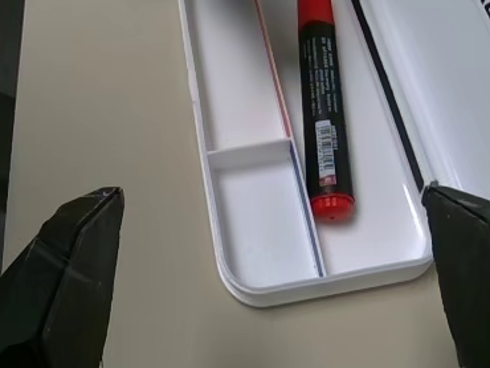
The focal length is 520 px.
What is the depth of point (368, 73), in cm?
23.9
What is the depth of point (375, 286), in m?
0.202
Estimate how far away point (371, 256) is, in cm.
20.3
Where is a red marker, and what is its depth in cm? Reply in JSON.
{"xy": [321, 111], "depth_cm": 21.9}
